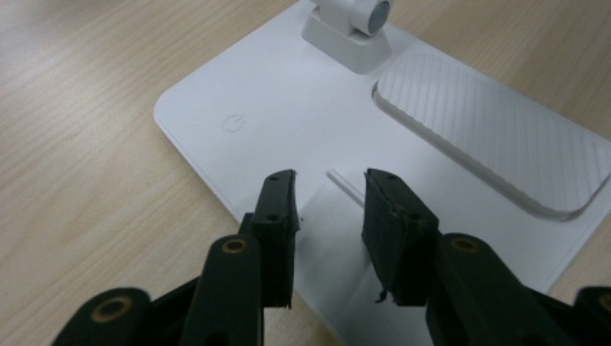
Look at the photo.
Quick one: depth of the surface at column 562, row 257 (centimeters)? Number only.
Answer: 10.1
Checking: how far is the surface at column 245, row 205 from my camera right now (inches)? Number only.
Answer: 4.7
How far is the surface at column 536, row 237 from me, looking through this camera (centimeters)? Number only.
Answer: 10.5
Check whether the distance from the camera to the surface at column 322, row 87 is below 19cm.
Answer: yes
